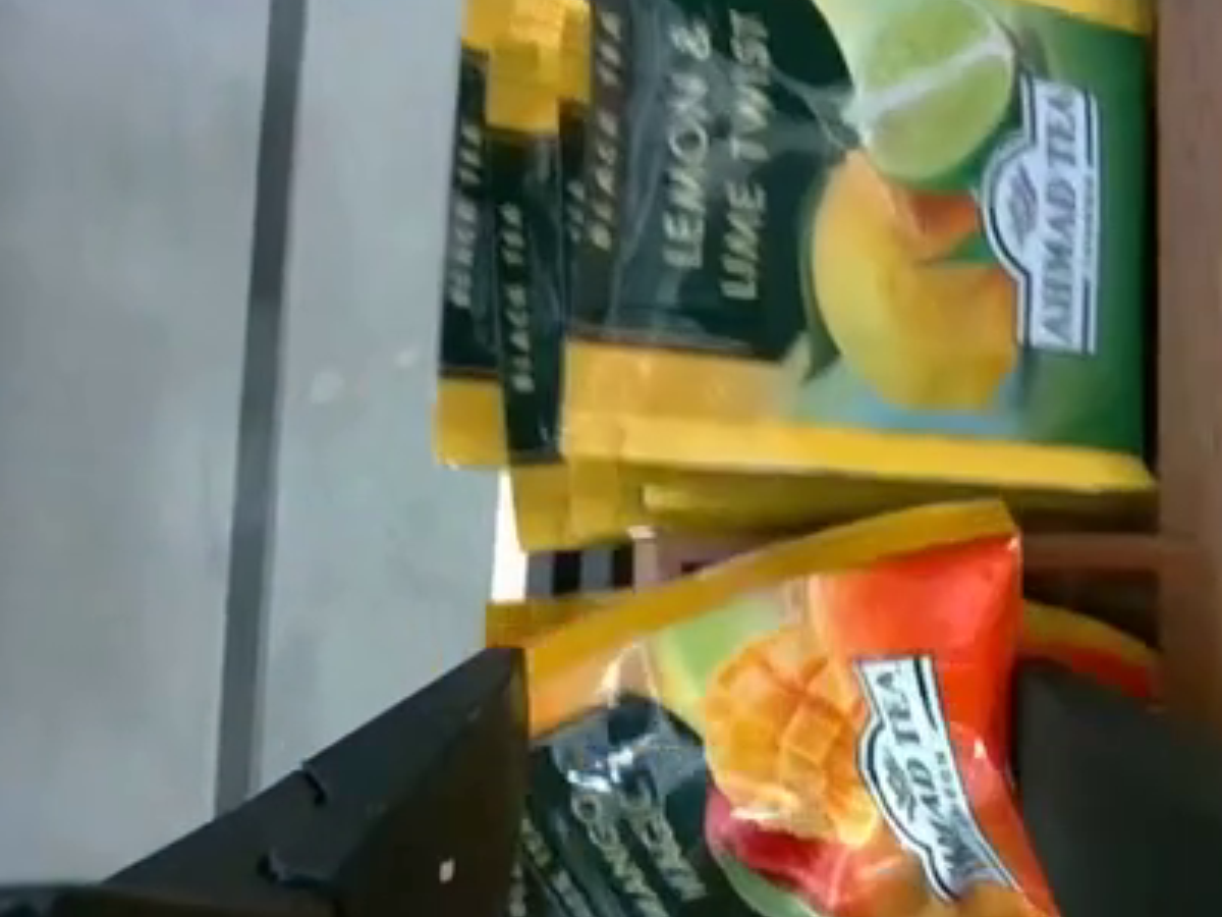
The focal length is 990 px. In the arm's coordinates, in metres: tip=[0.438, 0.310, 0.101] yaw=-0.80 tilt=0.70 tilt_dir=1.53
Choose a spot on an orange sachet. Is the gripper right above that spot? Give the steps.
Orange sachet: pixel (835, 790)
Where the gripper would land: (800, 695)
Error right in the image ≈ 0.003 m
Error up in the image ≈ -0.011 m
Image right, in the arm's axes = (cos(yaw), sin(yaw)) = (cos(-0.80), sin(-0.80)) = (0.697, -0.717)
Image up, in the arm's axes = (-sin(yaw), cos(yaw)) = (0.717, 0.697)
Move = error right · image right + error up · image up = 0.003 · (0.697, -0.717) + (-0.011) · (0.717, 0.697) = (-0.006, -0.010) m
Target = tip + move = (0.438, 0.310) + (-0.006, -0.010) = (0.432, 0.300) m
Distance to move = √((-0.006)² + (-0.010)²) = 0.012 m
Lined up (within 0.02 m)? 0.012 < 0.02, so yes
